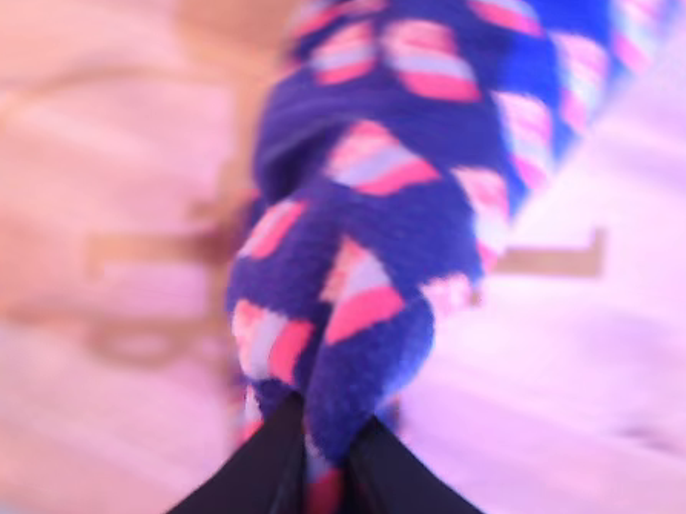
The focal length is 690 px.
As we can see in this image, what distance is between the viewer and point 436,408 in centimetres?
27.3

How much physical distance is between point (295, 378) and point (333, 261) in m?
0.02

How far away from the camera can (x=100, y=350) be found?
0.28m

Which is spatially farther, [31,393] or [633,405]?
[31,393]

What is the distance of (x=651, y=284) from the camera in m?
0.26

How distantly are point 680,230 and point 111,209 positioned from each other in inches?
8.34

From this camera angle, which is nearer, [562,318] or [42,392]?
[562,318]

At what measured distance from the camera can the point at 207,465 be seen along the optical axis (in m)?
0.29

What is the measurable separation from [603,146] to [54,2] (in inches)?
8.23

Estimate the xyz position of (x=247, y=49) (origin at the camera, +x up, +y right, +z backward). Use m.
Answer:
(0.076, -0.035, -0.256)

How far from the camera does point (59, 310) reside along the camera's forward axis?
0.28 metres

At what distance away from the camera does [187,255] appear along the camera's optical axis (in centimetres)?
27.3

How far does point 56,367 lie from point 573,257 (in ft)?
0.70

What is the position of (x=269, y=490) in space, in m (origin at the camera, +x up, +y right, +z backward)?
(-0.031, -0.010, -0.091)

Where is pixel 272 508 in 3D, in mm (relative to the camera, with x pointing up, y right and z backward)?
(-32, -9, -87)

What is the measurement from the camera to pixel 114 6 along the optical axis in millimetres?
259

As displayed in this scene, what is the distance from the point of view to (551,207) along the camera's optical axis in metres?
0.25

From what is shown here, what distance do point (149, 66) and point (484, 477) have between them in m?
0.20

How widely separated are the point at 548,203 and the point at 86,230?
0.586ft

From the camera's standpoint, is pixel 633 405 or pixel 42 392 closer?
pixel 633 405

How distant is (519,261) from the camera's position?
0.26m
